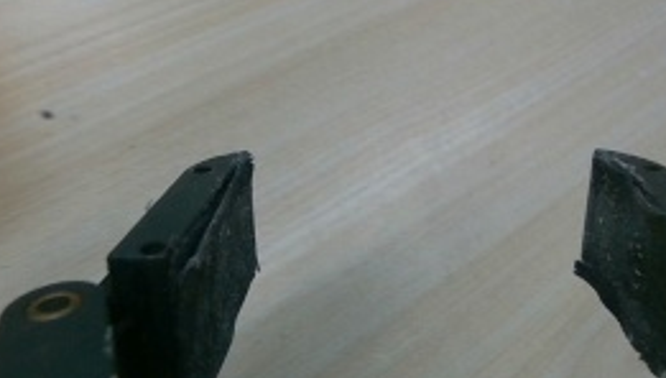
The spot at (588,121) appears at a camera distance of 16.9 cm.
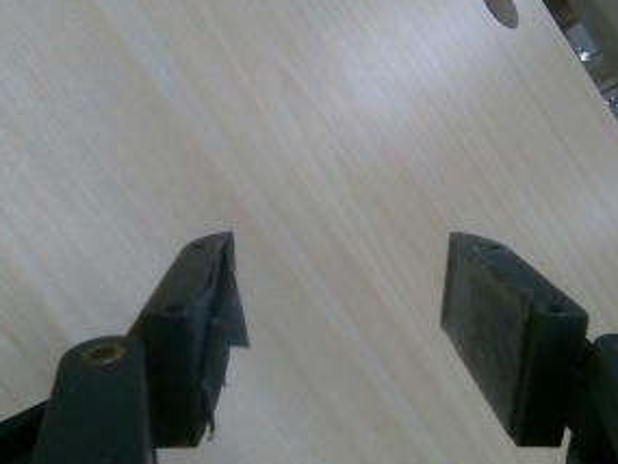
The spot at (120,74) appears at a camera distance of 18.7 cm.
